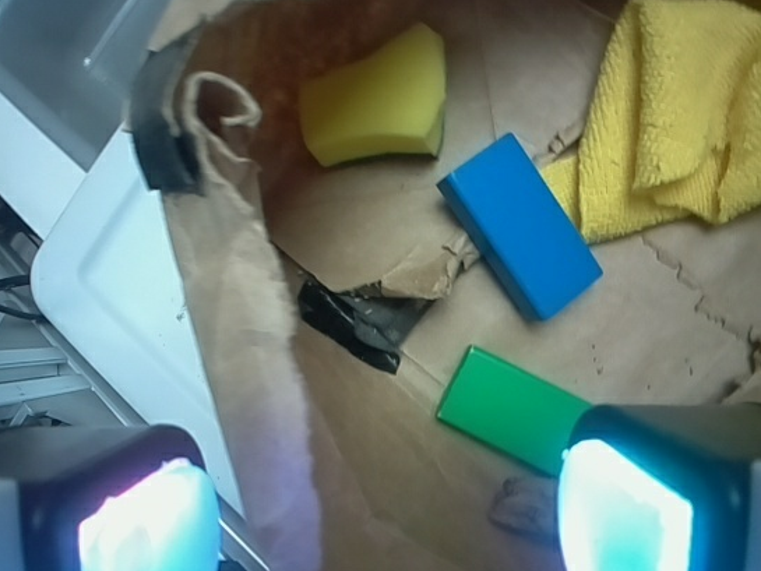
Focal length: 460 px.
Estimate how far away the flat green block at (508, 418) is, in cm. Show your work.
Real size ≈ 3.0 cm
Edge pixels: (493, 449), (531, 373)
Apparent size = √((531 − 493)² + (449 − 373)²) = 85 px
Depth = focal length × real size ÷ apparent size = 460 × 3.0 ÷ 85 = 16.2 cm
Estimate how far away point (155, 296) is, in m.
0.207
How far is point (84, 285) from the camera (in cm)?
21.2
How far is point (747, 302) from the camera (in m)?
0.159
